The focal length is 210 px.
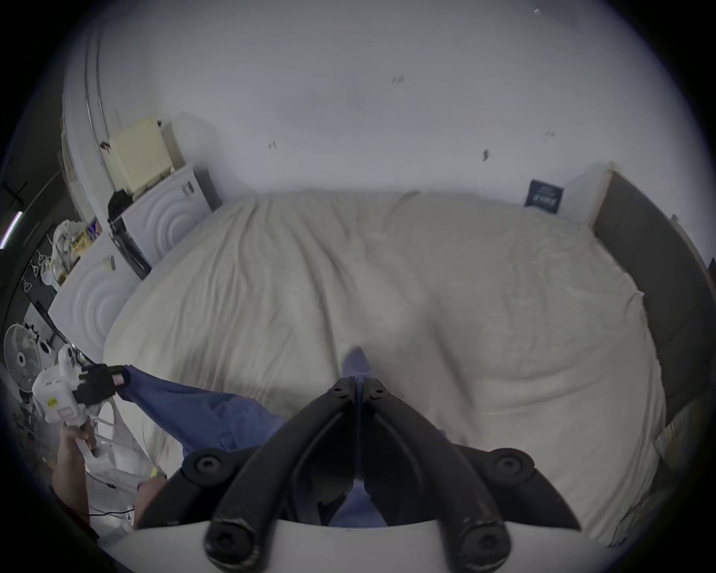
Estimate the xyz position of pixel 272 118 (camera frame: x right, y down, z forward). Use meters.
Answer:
(-0.403, -0.800, 0.744)

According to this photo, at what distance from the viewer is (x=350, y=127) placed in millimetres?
719

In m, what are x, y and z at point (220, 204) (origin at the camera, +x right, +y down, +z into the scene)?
(-1.001, -0.597, 1.265)

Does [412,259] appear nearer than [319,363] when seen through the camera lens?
No

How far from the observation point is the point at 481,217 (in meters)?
0.610

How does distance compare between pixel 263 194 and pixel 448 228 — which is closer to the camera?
pixel 448 228

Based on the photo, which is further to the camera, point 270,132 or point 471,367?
point 270,132

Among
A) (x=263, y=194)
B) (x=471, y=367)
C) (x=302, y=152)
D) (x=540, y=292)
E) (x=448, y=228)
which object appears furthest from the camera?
(x=263, y=194)

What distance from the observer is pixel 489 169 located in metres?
0.664

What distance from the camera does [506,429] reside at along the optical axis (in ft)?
0.751

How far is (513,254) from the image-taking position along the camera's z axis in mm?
476

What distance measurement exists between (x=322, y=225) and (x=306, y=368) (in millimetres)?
469

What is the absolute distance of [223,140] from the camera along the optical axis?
34.48 inches

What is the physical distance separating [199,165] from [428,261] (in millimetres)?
1595

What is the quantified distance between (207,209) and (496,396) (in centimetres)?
164.4

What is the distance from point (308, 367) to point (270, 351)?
0.295 ft

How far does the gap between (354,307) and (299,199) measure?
67.1 cm

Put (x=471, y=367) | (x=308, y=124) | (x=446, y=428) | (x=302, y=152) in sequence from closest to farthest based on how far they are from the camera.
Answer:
(x=446, y=428)
(x=471, y=367)
(x=308, y=124)
(x=302, y=152)

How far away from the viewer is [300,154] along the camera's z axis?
2.850ft

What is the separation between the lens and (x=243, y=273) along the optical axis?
0.562 metres

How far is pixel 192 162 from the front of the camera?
1.032 m

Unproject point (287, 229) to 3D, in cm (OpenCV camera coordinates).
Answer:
(-23.9, -19.4, 68.3)

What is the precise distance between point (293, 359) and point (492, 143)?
0.961 meters
